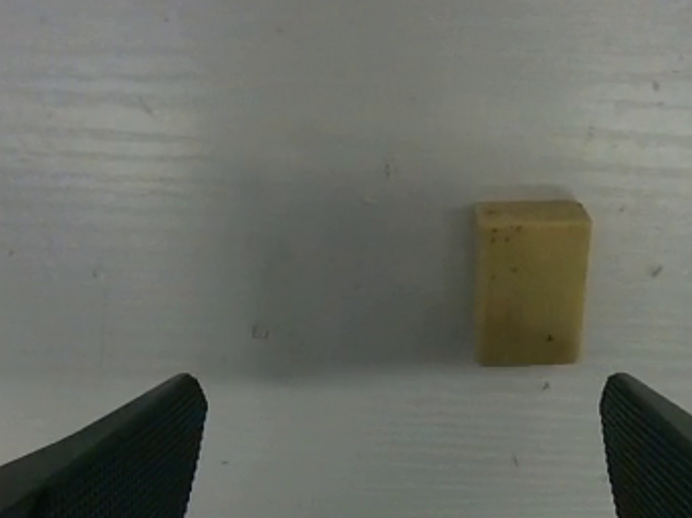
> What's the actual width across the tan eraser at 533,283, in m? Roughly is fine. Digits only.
0.02
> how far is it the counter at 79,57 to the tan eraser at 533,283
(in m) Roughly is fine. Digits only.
0.09
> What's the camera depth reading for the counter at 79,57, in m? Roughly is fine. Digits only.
0.14
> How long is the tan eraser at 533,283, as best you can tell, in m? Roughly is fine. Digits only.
0.03
